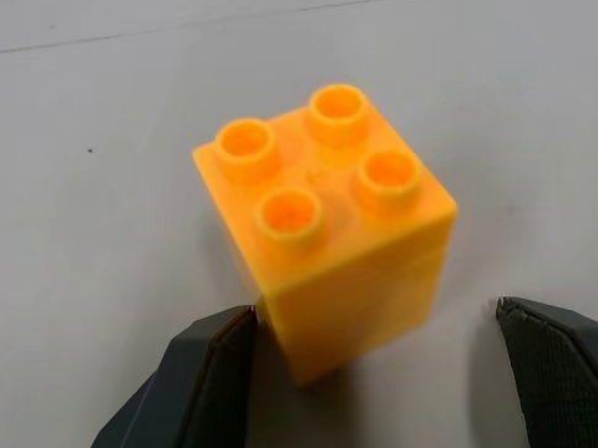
Does the width of the yellow-orange cube exceed 2 centimeters?
a. No b. Yes
=> b
How long is the yellow-orange cube?
a. 3 centimeters b. 5 centimeters
=> b
